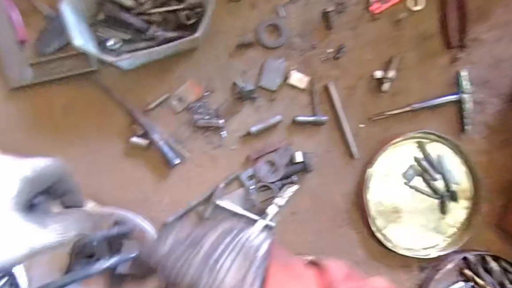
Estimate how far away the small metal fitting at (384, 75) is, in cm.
42.3
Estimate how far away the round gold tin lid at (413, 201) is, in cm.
43.2
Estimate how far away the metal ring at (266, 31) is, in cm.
42.5
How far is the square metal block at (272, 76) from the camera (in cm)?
41.1
